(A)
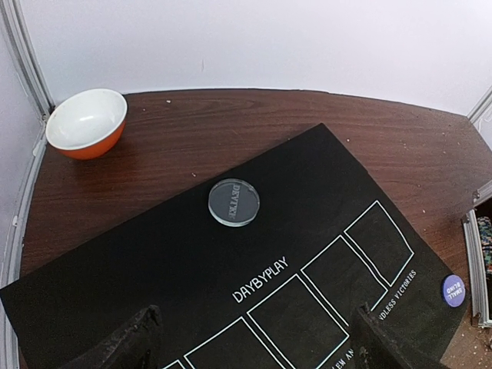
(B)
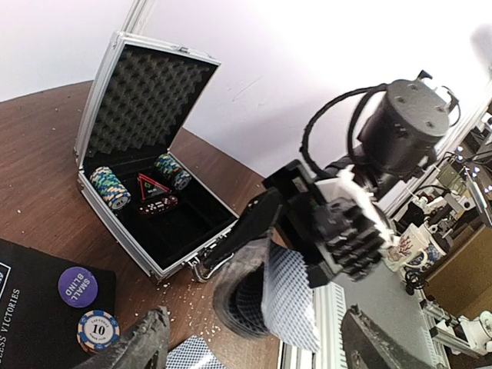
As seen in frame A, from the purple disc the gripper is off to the left.
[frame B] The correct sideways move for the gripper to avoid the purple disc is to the right.
